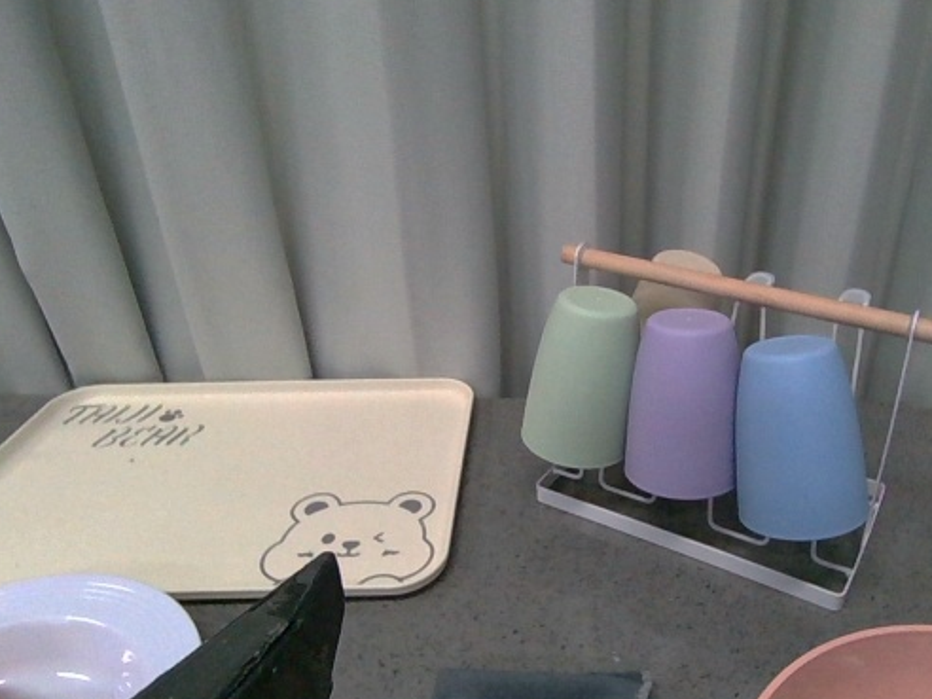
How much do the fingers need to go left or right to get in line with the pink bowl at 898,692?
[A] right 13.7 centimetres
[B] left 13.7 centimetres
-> A
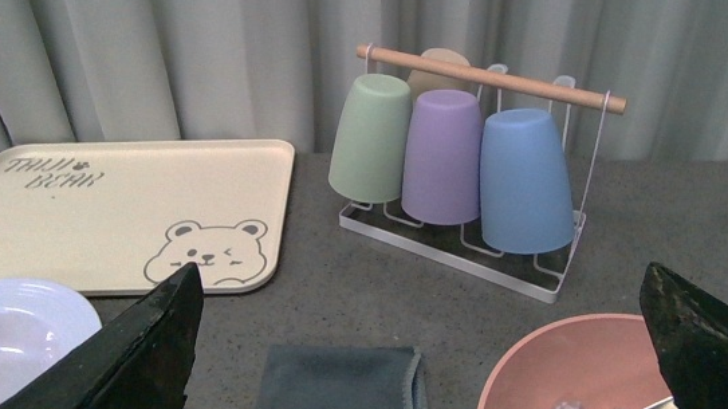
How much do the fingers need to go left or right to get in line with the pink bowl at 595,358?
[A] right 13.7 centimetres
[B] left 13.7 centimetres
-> A
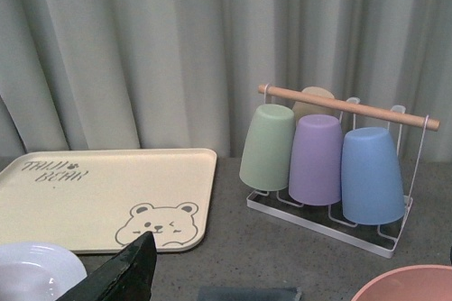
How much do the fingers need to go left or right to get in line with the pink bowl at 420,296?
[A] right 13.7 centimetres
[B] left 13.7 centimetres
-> A
